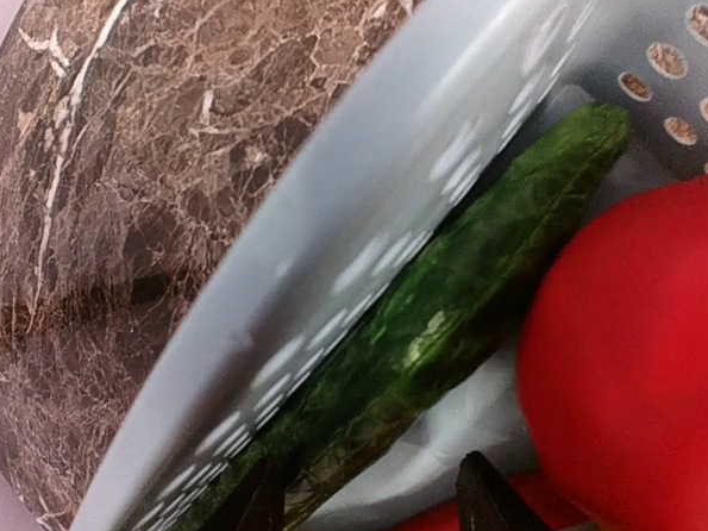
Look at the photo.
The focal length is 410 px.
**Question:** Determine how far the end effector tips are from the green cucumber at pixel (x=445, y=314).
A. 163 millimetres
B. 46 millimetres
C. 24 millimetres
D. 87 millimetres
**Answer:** B

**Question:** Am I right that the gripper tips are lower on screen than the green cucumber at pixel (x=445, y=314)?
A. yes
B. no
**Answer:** A

